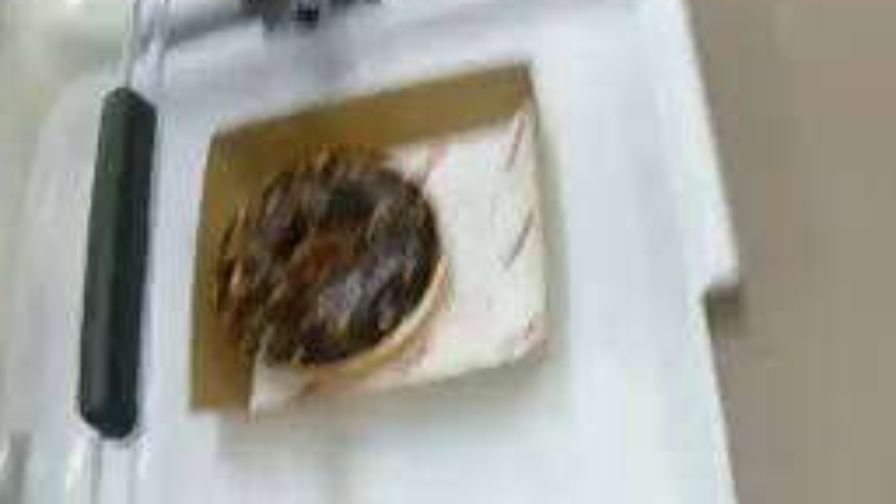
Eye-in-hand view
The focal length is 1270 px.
Input: To pick up the chocolate donut at pixel [334, 253], how wide is it across? Measure in mm.
Output: about 90 millimetres
Input: depth of the chocolate donut at pixel [334, 253]
Measure in mm.
Output: about 474 millimetres
